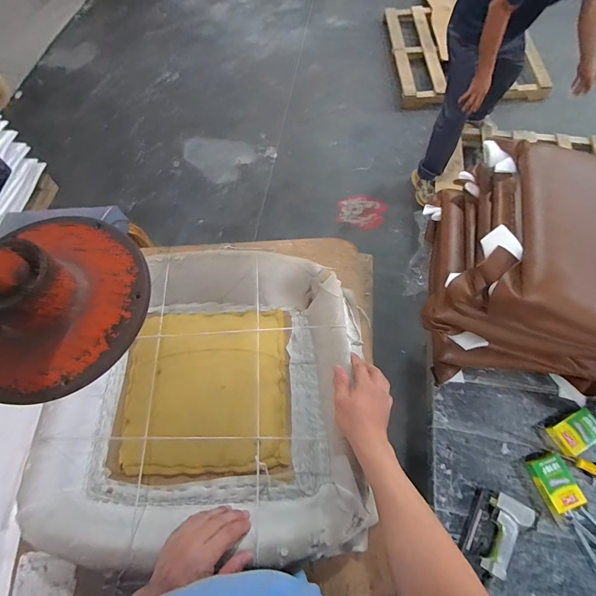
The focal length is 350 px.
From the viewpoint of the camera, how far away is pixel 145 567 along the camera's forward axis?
0.507 meters

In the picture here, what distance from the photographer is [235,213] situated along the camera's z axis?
2096 millimetres

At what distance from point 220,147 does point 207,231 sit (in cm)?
69.3

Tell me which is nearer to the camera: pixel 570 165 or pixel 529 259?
pixel 529 259

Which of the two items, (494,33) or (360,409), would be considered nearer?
(360,409)

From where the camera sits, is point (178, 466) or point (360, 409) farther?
point (178, 466)

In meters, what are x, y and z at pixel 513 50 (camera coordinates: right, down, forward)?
(1.028, -1.181, 1.661)

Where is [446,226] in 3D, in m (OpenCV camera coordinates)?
(0.431, -0.207, 1.010)

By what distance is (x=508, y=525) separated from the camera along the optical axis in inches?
30.86

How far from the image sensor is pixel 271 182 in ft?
7.216

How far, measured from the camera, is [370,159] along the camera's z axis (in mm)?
2255

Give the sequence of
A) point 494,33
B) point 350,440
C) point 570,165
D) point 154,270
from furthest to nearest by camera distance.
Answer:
point 494,33, point 570,165, point 154,270, point 350,440

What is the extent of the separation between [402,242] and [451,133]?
1.957 feet

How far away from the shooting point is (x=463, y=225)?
3.128 feet

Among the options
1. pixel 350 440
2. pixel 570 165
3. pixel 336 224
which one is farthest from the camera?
pixel 336 224

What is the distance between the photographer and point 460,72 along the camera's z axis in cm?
154.7

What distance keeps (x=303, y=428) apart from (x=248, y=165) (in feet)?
6.606

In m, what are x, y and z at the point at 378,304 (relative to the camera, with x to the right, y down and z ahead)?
(0.482, 0.040, 2.078)

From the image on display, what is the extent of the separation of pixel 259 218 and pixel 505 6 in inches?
55.71

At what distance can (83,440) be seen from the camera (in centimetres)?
62.6

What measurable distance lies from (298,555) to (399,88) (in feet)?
9.049

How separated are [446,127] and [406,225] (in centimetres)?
52.8

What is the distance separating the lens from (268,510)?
0.555 meters
